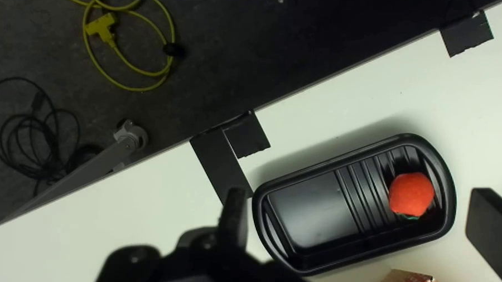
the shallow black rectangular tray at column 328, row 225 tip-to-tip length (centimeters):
26.3
